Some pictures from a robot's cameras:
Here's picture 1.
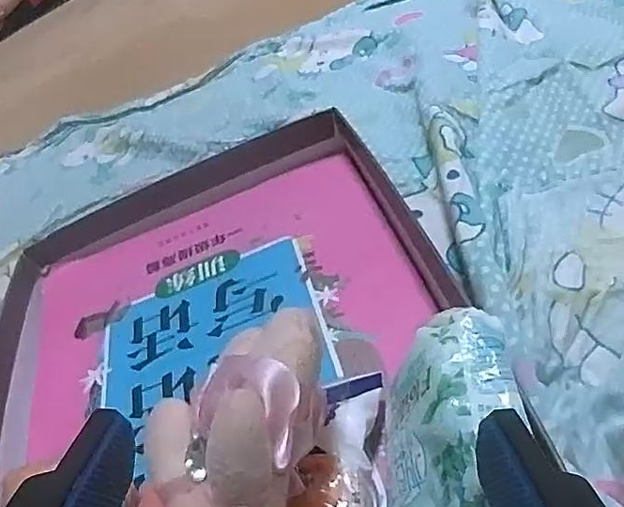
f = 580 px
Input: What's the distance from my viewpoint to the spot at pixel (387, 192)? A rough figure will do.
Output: 0.27 m
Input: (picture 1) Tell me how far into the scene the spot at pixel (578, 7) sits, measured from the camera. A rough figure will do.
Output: 0.38 m
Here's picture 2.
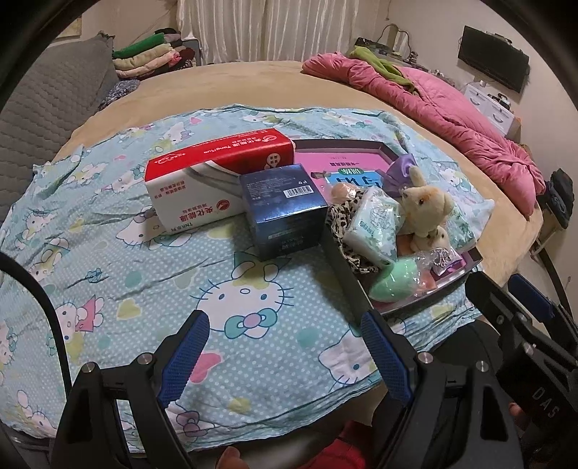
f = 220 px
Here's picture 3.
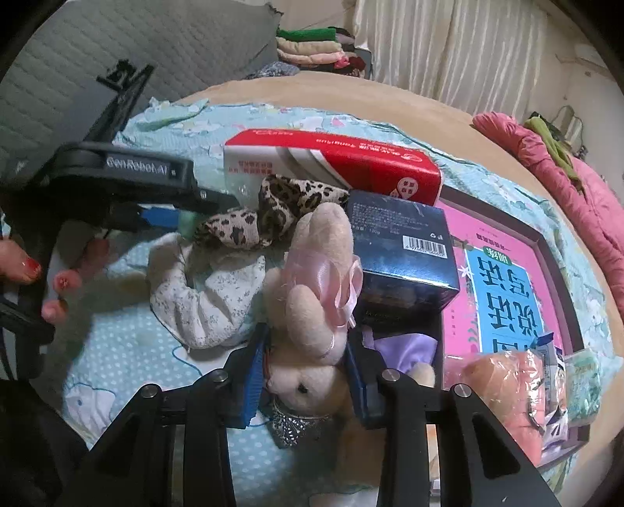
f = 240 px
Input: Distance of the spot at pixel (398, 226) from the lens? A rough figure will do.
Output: 0.14 m
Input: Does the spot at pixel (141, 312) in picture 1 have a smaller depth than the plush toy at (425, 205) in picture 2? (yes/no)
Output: No
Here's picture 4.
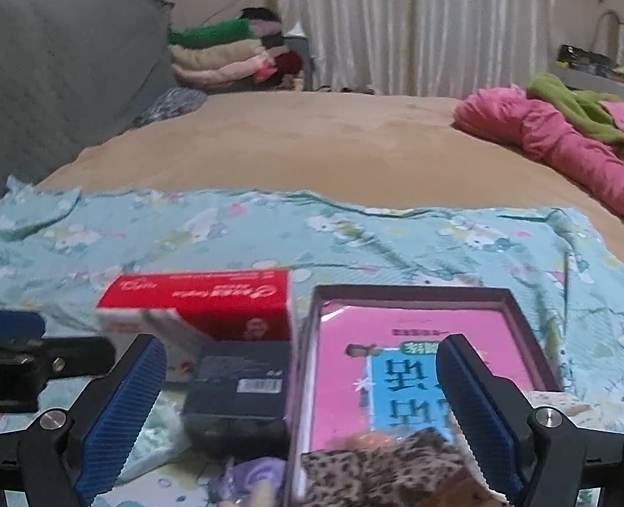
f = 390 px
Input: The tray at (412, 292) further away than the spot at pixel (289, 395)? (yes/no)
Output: Yes
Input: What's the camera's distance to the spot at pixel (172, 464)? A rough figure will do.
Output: 0.26 m
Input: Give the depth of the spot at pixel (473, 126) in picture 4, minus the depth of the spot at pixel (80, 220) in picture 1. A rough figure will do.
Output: 0.73 m
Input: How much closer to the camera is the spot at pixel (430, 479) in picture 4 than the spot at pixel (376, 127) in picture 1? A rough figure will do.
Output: 0.20 m
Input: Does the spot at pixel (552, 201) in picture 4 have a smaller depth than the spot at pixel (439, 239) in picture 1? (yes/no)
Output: No
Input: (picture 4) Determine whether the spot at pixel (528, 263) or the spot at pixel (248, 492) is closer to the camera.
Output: The spot at pixel (248, 492)
